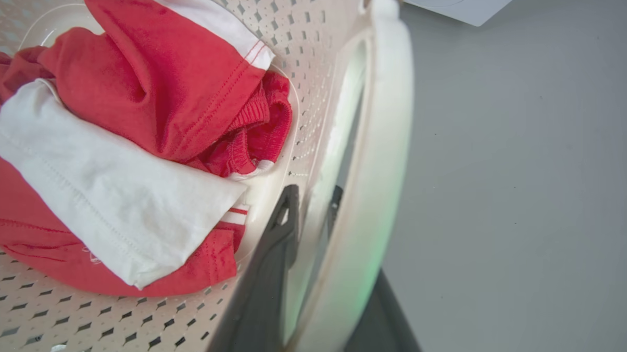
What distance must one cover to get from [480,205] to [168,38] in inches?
18.51

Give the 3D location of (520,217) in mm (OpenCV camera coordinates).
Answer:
(339, 68, 420)

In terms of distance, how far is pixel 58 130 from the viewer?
0.500 feet

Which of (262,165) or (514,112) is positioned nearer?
(262,165)

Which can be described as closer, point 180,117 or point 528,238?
point 180,117

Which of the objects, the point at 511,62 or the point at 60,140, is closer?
the point at 60,140

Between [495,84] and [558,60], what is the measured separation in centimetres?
12.6

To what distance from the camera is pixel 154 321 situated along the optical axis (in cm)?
16.5

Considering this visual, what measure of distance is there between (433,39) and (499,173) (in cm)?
25.1

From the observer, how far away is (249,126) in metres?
0.209

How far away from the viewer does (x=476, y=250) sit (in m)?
0.408

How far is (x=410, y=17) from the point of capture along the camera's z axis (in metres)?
0.433

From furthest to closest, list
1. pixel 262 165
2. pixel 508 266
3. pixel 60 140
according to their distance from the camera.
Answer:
1. pixel 508 266
2. pixel 262 165
3. pixel 60 140

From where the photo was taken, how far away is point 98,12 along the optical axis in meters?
0.173

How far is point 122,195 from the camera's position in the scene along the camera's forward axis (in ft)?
0.519

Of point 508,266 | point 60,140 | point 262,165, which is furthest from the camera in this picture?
point 508,266

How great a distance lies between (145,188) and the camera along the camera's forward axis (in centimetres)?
16.4

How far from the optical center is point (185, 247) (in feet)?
0.563

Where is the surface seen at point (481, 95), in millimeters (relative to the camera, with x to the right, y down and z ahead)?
(282, -136, 433)

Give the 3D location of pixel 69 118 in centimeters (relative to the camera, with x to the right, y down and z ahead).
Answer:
(-15.8, -3.8, 15.7)

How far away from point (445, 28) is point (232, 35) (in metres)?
0.405

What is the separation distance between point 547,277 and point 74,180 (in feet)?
2.011
